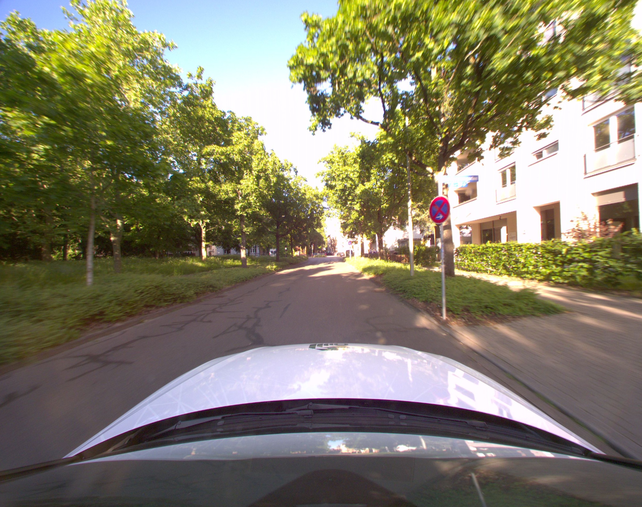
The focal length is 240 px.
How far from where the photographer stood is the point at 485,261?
12.0 meters

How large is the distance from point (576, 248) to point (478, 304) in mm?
5046

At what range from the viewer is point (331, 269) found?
22.5 metres

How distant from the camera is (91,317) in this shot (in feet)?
17.1

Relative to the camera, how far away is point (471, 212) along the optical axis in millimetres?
19931

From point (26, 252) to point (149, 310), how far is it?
84.9 feet

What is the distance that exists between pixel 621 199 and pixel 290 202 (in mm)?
21061

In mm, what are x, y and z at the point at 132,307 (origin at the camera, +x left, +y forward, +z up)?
(4911, 6101, -1390)

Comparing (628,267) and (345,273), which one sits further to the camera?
(345,273)

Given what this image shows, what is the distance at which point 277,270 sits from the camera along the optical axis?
2211 cm

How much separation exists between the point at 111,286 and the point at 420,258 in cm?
2054

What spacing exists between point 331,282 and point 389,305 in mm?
5621

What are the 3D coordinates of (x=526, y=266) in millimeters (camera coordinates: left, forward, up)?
(-8017, 9558, -565)

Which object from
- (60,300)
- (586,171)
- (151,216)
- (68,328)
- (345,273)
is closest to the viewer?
(68,328)

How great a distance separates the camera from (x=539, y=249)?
8856mm

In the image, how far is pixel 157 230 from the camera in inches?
936

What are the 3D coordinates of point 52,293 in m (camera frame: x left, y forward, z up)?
(6.30, 5.56, -0.95)

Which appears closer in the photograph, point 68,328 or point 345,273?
point 68,328

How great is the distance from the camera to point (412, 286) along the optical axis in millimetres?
7625

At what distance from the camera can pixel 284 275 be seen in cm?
1757

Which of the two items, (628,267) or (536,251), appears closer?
(628,267)

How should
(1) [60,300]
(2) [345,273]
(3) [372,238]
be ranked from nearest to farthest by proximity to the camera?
(1) [60,300], (2) [345,273], (3) [372,238]

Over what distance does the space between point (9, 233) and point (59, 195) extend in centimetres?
433
